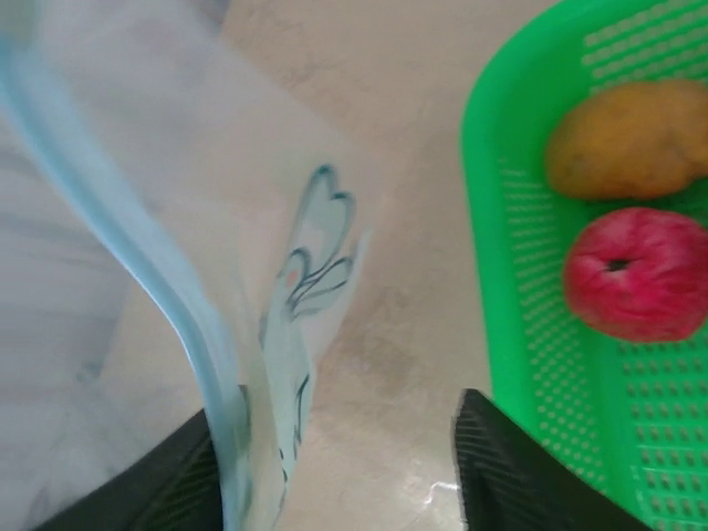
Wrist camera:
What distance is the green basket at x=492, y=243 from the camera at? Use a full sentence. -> From the lens, the green basket at x=492, y=243 is about 8.5 in away.
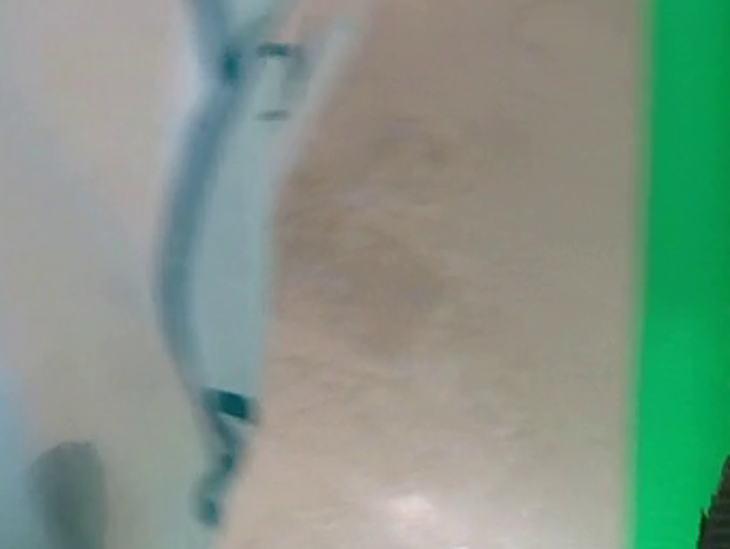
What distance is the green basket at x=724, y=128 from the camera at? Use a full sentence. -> From the lens, the green basket at x=724, y=128 is about 6.4 in away.
